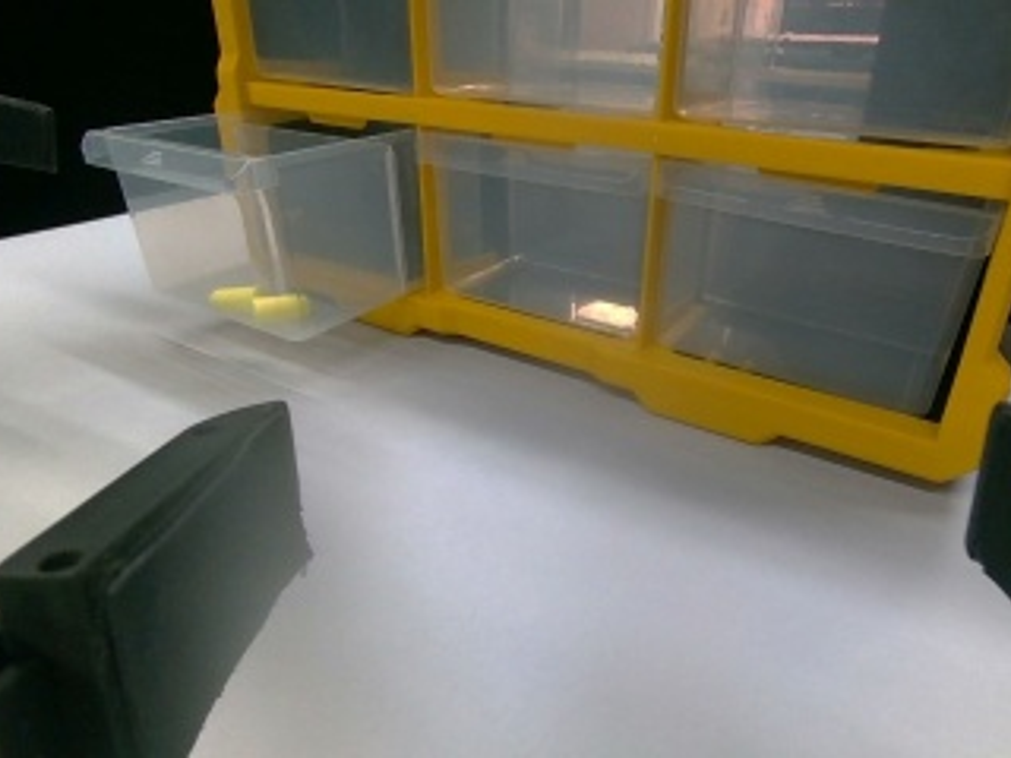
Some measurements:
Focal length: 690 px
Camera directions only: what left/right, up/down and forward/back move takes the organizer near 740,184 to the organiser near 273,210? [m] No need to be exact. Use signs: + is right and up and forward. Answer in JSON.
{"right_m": -0.18, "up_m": 0.00, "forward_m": 0.02}
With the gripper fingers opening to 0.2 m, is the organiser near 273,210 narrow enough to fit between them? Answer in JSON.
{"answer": true}
